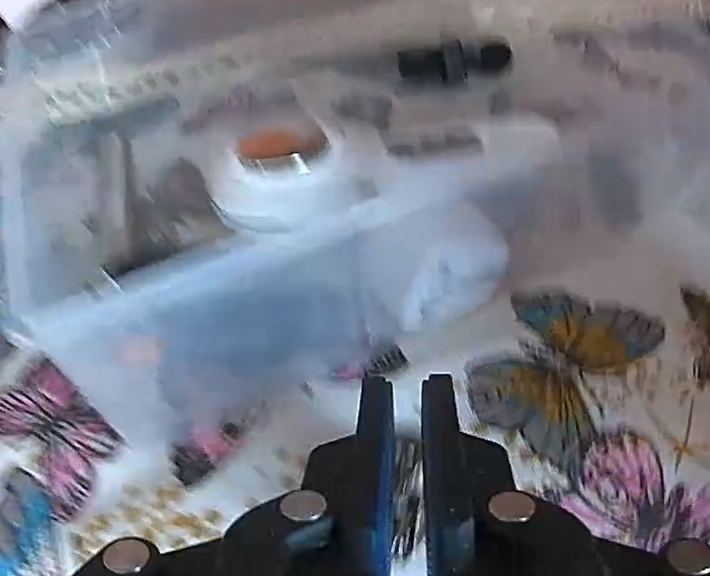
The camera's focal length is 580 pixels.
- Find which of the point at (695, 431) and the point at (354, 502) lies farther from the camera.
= point at (695, 431)
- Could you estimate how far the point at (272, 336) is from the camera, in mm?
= 145
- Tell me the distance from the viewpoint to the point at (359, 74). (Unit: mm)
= 284
